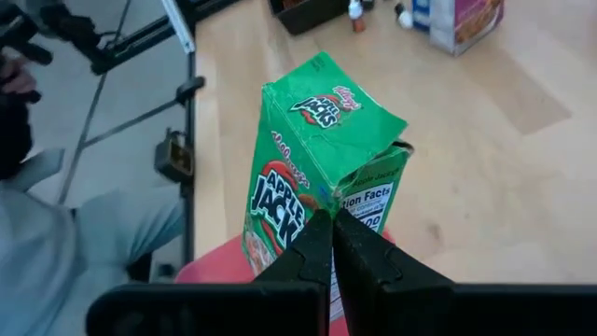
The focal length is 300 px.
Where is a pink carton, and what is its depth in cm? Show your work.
Location: (465, 19)
Opposite edges: (430, 27), (494, 27)
Size in pixels = 494 − 430 = 64 px
Real size ≈ 7.8 cm
Depth = focal length × real size / size in pixels = 300 × 7.8 / 64 = 36.6 cm
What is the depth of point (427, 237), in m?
0.277
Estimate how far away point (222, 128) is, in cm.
46.5
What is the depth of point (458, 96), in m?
0.340
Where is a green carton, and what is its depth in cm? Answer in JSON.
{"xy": [330, 158], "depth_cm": 10.5}
